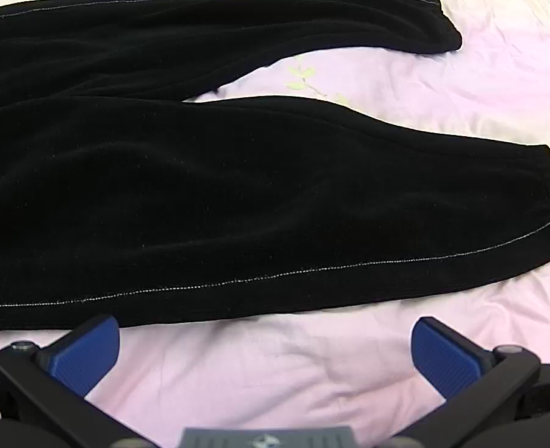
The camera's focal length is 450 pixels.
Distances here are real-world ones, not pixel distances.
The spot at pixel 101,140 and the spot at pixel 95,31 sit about 24.5 cm from each other.
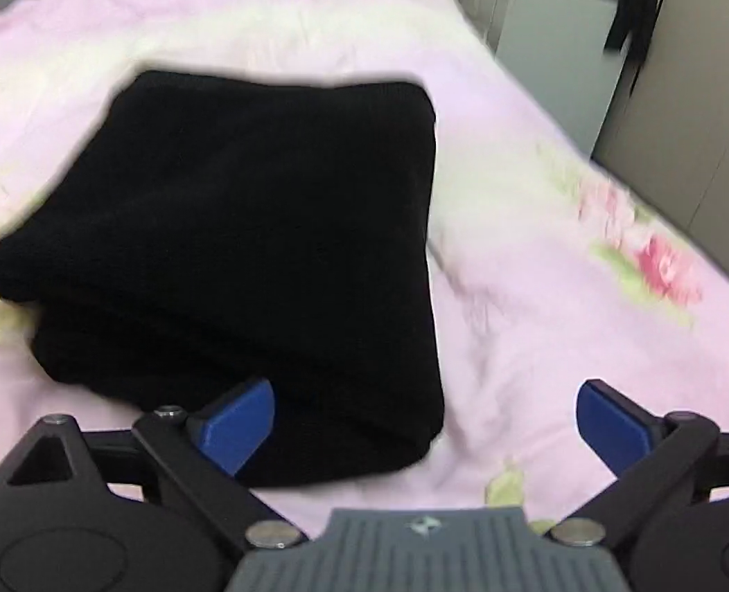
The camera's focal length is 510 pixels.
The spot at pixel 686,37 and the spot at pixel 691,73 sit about 11.6 cm from each other.
